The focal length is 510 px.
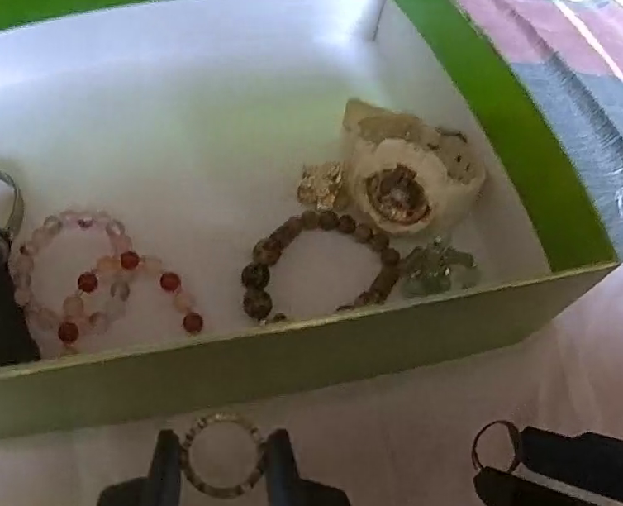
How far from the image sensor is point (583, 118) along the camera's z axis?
0.302m

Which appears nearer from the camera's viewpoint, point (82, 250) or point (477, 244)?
point (82, 250)

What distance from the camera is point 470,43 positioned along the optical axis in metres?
0.211

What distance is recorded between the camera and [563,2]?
15.72 inches

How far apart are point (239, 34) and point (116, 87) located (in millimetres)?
75

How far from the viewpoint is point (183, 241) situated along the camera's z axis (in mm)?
205

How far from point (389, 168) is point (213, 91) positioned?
0.357 feet

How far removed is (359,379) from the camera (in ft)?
0.612

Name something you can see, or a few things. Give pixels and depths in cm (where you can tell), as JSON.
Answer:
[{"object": "brown bead bracelet", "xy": [303, 262]}, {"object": "sparkly ring", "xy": [189, 462]}, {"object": "cream watch", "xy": [402, 179], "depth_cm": 20.3}]

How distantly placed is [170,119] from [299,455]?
0.167 metres

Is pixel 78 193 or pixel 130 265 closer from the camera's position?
pixel 130 265

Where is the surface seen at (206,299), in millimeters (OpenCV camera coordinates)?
(-41, 18, 194)

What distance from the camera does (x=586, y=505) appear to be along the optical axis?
0.115 meters

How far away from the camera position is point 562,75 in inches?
12.67

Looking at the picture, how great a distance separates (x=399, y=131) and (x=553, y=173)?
79mm

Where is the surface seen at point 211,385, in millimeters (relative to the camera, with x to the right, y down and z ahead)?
(-29, 40, 146)

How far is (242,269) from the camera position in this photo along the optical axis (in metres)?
0.198

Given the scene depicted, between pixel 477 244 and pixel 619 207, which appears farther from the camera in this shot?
pixel 619 207
